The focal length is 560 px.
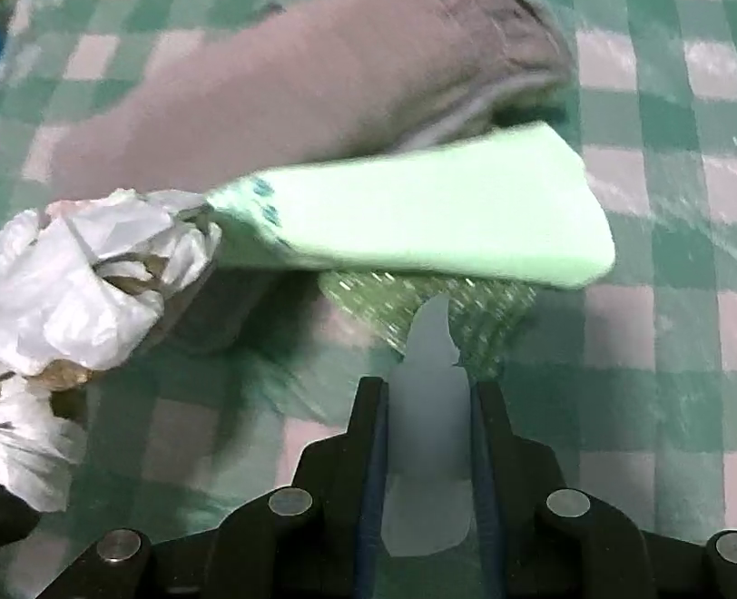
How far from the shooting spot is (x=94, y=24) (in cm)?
30.0

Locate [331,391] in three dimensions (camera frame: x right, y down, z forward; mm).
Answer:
(-15, 36, 218)

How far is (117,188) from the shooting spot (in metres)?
0.192

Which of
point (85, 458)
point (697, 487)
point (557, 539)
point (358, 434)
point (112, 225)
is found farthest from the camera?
point (85, 458)

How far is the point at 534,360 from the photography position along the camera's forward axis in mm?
210

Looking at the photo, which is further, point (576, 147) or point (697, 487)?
point (576, 147)

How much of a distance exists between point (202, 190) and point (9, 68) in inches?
10.07

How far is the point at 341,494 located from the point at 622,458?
14.6 cm

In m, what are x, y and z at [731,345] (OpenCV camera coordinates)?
(0.147, 0.021, 0.194)

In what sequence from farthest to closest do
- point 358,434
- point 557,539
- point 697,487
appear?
1. point 697,487
2. point 358,434
3. point 557,539

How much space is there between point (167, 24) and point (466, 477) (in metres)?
0.305

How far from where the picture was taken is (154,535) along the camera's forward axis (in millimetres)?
198

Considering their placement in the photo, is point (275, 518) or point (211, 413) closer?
point (275, 518)

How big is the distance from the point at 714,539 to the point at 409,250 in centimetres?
13.6

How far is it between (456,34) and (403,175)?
0.053 metres

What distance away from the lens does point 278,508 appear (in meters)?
0.080

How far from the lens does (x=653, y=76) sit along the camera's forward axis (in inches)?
9.33

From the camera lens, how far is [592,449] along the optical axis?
192 mm

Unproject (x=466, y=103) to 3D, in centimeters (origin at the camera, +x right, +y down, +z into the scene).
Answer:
(3.6, -7.3, 19.8)

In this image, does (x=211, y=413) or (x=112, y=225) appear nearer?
(x=112, y=225)

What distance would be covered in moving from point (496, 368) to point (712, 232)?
4.53 inches

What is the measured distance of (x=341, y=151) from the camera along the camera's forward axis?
189mm

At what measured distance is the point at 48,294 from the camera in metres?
0.109
